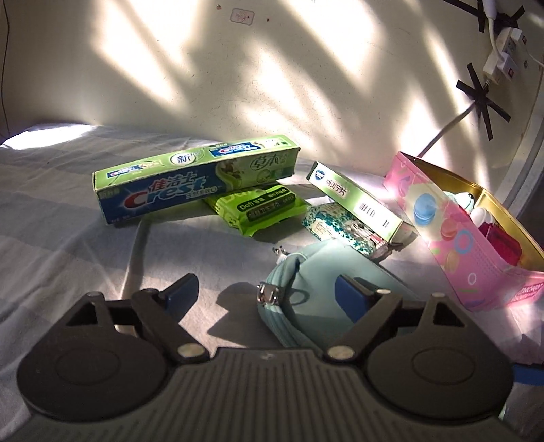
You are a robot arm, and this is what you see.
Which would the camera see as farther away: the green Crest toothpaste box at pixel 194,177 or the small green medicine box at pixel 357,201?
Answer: The small green medicine box.
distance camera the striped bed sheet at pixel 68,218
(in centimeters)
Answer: About 18.8 cm.
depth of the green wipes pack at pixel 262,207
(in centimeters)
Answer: About 23.5 cm.
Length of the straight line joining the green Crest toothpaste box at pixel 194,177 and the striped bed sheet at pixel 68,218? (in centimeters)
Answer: About 13.2 cm.
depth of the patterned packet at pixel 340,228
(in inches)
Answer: About 9.0 in.
